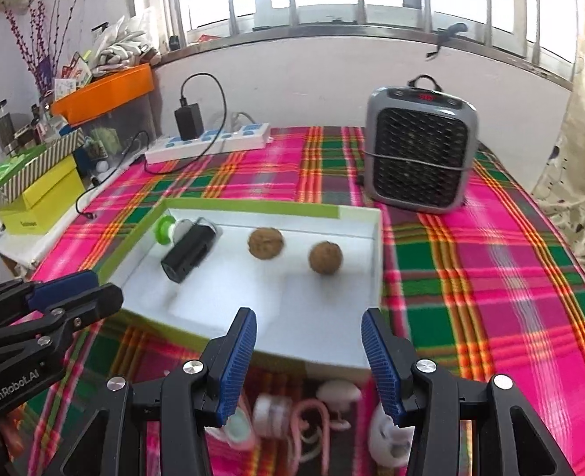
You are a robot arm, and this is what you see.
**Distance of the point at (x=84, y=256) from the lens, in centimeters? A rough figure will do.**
The distance from the camera to the point at (x=84, y=256) is 28 cm.

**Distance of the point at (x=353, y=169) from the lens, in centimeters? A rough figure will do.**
The distance from the camera to the point at (x=353, y=169) is 37 cm.

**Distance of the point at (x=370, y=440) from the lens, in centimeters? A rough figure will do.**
The distance from the camera to the point at (x=370, y=440) is 11 cm.

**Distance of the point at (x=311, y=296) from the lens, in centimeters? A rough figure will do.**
The distance from the camera to the point at (x=311, y=296) is 21 cm.

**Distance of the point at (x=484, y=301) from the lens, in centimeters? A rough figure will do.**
The distance from the camera to the point at (x=484, y=301) is 18 cm.

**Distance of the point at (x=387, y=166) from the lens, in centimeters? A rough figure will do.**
The distance from the camera to the point at (x=387, y=166) is 26 cm.

